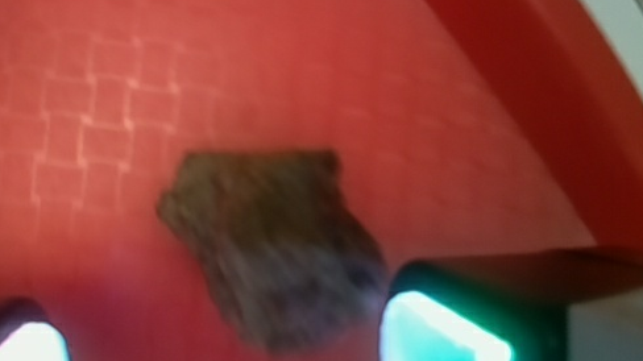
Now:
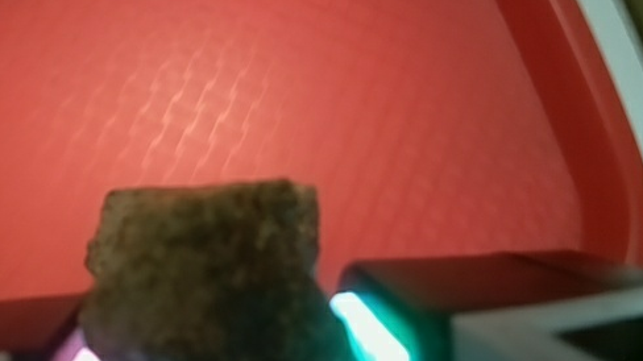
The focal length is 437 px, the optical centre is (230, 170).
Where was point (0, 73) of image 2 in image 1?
out of view
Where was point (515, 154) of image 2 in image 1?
[499, 232]
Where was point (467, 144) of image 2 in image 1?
[422, 246]
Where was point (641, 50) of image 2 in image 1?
out of view
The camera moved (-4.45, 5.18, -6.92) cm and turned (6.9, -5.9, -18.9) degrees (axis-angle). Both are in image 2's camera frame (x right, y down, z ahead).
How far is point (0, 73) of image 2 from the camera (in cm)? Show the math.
Same point in image 1: out of view, so can't triangulate
Estimated depth ≈ 15.7 cm
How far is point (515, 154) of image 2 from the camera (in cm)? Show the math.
Same point in image 1: (499, 232)
Lens distortion: too large to triangulate
Estimated depth ≈ 15.6 cm
